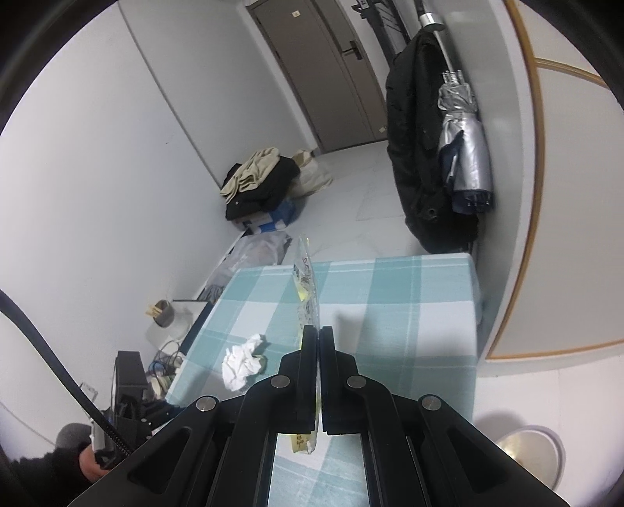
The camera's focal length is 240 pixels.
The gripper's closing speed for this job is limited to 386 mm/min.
Say the depth of the point at 213,261. Roughly is fine. Answer: 126 cm
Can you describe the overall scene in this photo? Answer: A black gripper reaches over a table with a teal and white checked cloth in a small white-walled room. A crumpled white tissue lies on the table, and a thin clear item is at the gripper's jaws. Behind it are a closed door, a pile of clothes and a hanging black coat beside a silver umbrella.
what is distance of the point at 180,210 to the camera
Roughly is fine. Answer: 107 cm
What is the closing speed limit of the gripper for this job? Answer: The closing speed limit is 386 mm/min.
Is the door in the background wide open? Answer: No, the door is closed.
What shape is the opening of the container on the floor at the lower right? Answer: Its opening is round.
how far behind the bag at pixel 306,285, depth-wise, is the point at 145,210? Roughly is fine. Answer: 77 cm
Of the dark coat at pixel 421,156 and the point at pixel 163,312, which is a longer way from the camera? Answer: the point at pixel 163,312
